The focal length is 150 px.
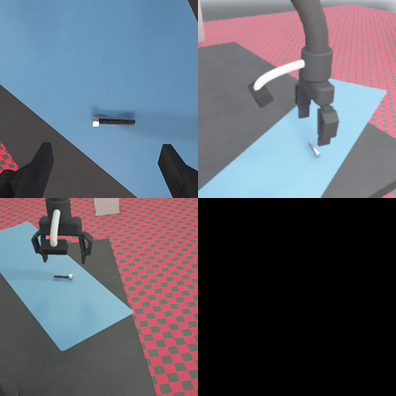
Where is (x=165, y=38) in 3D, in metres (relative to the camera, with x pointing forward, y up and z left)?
(0.154, 0.062, -0.069)

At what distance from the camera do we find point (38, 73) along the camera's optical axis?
0.543 ft

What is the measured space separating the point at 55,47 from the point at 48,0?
1.59 inches

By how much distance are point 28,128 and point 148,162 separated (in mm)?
186

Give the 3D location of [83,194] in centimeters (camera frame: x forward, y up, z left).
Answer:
(26.7, -17.0, 2.7)

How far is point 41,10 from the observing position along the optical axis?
13.9cm

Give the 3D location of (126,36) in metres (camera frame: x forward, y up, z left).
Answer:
(0.152, 0.063, -0.028)

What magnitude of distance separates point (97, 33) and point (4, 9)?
0.088 meters

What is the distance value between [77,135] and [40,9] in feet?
0.500

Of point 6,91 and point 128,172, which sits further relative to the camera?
point 128,172

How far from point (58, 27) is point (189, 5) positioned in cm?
12.6

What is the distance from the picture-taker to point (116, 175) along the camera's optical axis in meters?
0.247

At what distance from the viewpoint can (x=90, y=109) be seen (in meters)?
0.189

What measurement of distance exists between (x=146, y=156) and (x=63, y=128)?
133 millimetres

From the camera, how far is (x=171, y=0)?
0.457 feet

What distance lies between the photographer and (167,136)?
0.700 ft

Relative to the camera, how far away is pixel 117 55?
0.160 metres

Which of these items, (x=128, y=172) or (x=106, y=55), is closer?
(x=106, y=55)

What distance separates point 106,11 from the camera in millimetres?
141

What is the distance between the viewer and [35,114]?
0.620ft
